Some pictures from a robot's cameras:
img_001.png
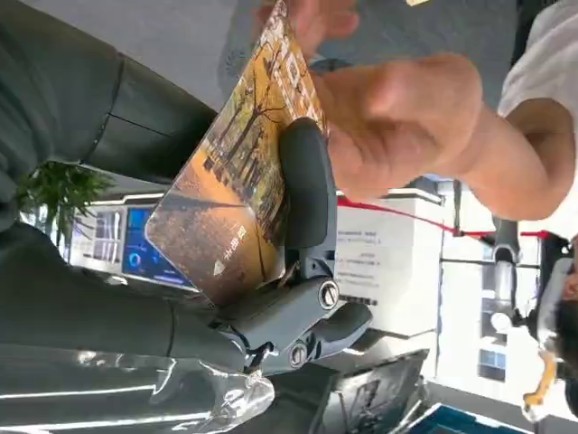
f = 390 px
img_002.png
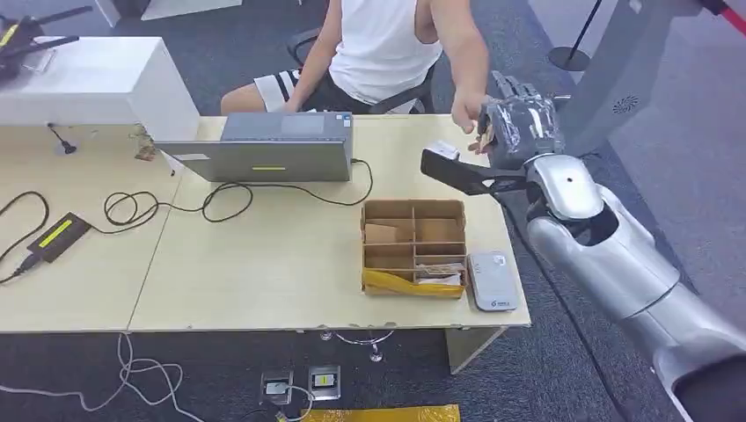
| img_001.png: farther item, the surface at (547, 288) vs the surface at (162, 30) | the surface at (162, 30) |
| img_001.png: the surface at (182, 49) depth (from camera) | 2.05 meters |
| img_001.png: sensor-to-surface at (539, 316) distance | 1.39 meters |
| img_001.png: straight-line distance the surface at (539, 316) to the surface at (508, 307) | 0.18 meters |
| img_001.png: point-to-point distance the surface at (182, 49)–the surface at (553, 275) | 1.97 meters |
